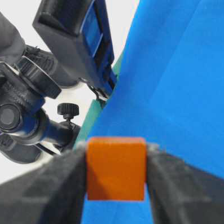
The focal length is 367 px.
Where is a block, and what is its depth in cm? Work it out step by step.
Pixel: (116, 168)
Endpoints: (116, 137), (116, 200)
Apparent span = 200 - 137 = 63 px
Physical span ≈ 2.5 cm
Distance from the camera = focal length * physical span / apparent span = 367 * 2.5 / 63 = 14.6 cm
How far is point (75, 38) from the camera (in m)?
0.211
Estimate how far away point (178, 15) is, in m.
0.440
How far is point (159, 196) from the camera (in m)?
0.123
